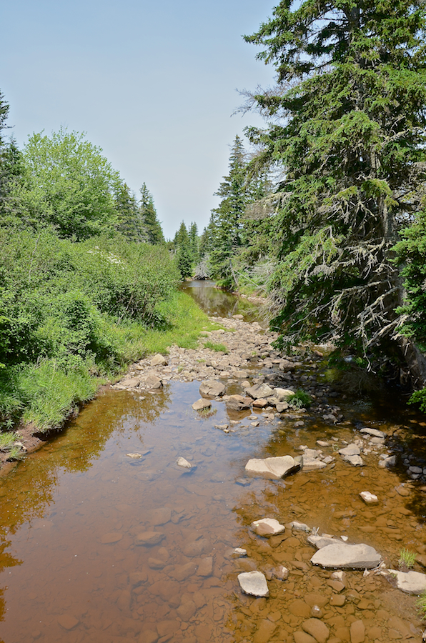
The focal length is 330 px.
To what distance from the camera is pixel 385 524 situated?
18.3ft

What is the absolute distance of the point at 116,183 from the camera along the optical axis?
32812 mm

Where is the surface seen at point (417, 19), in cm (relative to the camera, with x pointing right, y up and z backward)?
(450, 666, -736)

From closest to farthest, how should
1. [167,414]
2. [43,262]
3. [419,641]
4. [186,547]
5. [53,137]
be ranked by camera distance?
[419,641], [186,547], [167,414], [43,262], [53,137]

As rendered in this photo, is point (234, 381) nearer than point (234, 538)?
No

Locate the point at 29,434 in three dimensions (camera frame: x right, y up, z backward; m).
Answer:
(-4.34, -2.67, -7.90)

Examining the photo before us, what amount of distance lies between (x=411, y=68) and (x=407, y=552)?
9.97 m

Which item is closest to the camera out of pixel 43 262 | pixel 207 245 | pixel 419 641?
pixel 419 641

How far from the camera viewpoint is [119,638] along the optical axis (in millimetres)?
3793

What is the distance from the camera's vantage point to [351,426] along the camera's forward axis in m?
9.10

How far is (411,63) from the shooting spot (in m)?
7.91

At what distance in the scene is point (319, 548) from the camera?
5.02 metres

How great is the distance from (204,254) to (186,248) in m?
4.09

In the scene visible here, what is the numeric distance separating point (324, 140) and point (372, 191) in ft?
5.27

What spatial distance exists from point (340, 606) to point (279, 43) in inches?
479

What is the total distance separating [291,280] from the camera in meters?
8.15

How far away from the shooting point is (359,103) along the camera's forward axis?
7984 millimetres

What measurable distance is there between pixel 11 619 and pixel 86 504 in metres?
2.10

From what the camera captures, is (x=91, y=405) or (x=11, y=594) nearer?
(x=11, y=594)

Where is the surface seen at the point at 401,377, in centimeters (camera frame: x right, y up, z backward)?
(573, -171, -1015)

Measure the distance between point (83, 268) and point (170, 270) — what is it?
21.2 ft

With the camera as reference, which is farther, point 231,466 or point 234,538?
point 231,466

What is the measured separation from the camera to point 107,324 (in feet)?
45.5
